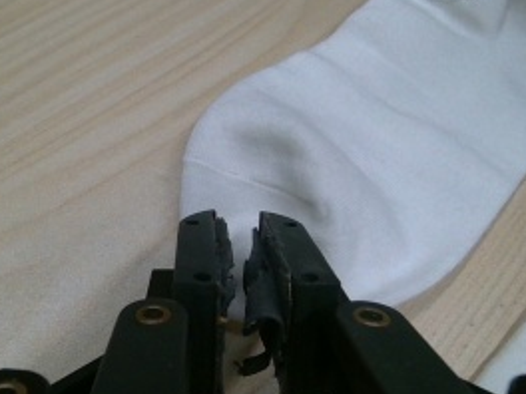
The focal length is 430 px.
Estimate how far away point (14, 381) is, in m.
0.06
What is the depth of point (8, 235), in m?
0.12
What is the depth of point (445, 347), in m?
0.11
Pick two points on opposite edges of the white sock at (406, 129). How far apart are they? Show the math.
Actual size ≈ 8.2 cm
Edges: (321, 44), (493, 216)
Size in pixels = √((493 − 321)² + (216 − 44)²) = 243 px
